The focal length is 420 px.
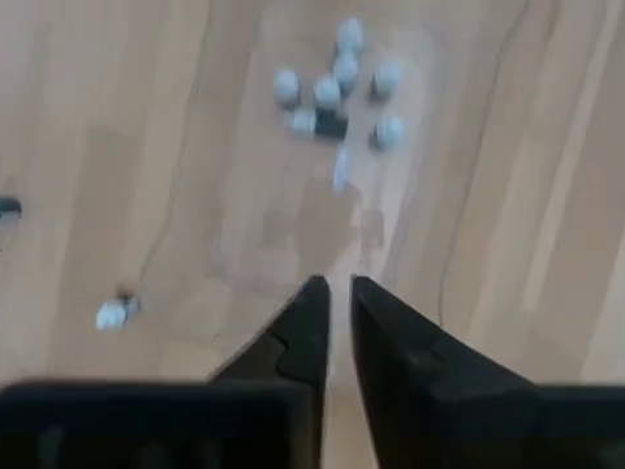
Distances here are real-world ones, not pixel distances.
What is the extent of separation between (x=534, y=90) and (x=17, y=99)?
1.348 ft

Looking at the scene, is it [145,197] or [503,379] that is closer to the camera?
[503,379]

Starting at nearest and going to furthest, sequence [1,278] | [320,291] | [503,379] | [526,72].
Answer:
1. [503,379]
2. [320,291]
3. [526,72]
4. [1,278]

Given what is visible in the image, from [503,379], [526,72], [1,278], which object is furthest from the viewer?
[1,278]

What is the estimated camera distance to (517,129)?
1.059 ft

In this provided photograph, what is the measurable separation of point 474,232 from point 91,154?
1.025 ft

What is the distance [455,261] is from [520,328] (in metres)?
0.073

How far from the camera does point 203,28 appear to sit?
32.5 cm

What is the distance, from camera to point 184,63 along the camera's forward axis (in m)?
0.327

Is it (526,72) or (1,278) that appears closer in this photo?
(526,72)

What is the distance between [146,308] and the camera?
342mm

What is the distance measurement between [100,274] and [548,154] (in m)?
0.367

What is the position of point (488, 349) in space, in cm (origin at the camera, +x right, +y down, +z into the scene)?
(13.8, 9.0, 33.6)

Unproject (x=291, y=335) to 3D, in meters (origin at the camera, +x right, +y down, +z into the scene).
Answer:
(-0.004, 0.017, 0.071)

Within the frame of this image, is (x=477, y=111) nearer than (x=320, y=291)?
No

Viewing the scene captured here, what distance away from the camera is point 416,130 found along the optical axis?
326mm

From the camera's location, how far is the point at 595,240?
1.072ft

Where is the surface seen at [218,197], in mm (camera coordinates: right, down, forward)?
(-76, -30, 334)

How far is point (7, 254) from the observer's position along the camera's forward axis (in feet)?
1.125

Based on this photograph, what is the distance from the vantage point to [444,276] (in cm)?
33.3

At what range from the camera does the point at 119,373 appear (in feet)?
1.138

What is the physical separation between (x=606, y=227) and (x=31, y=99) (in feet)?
1.528

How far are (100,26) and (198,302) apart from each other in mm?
237
